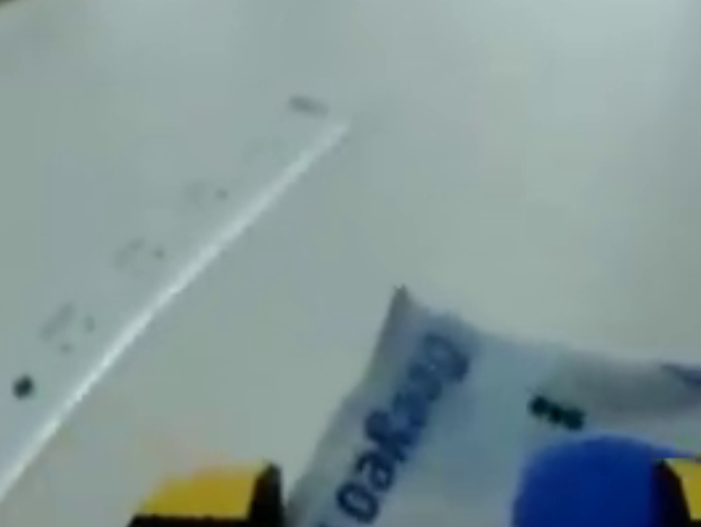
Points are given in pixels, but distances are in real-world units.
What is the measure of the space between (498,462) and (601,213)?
130 mm

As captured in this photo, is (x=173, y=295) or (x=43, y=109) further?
(x=43, y=109)

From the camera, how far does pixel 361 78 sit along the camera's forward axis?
0.317 m

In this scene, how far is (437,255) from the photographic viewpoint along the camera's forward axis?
211 mm

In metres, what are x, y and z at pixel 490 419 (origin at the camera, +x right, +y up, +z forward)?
(0.038, -0.044, 0.148)

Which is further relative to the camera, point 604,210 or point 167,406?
point 604,210

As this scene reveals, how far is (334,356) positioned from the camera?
0.602 feet

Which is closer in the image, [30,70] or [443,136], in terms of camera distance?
[443,136]

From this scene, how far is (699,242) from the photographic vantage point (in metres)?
0.203

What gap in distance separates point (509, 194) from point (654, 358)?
9.7 centimetres

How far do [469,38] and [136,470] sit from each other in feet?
1.058

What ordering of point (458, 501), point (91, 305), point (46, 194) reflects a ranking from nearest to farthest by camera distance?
point (458, 501) → point (91, 305) → point (46, 194)

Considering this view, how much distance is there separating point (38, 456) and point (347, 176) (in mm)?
174

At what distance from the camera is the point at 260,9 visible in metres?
0.418

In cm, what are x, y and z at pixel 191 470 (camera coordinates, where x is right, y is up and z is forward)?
(-5.0, -6.2, 15.8)

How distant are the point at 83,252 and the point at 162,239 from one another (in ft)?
0.130

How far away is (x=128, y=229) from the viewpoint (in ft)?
0.779

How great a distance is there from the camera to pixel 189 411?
0.567ft

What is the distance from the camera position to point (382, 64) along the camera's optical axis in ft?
1.072

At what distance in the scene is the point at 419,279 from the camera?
20.4 cm

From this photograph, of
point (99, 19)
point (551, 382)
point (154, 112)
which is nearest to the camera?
point (551, 382)

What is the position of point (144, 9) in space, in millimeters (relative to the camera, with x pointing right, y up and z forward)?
(-199, 224, 455)

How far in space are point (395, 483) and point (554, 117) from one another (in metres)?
0.214
